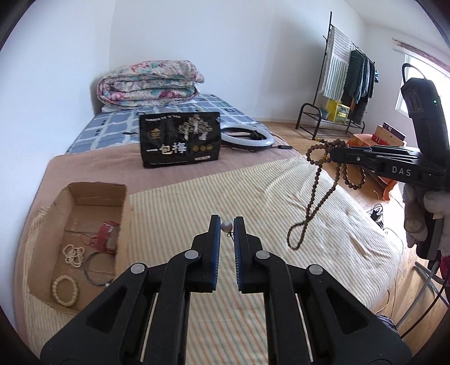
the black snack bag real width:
15 centimetres.
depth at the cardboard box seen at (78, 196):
29 centimetres.
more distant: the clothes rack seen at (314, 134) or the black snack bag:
The clothes rack.
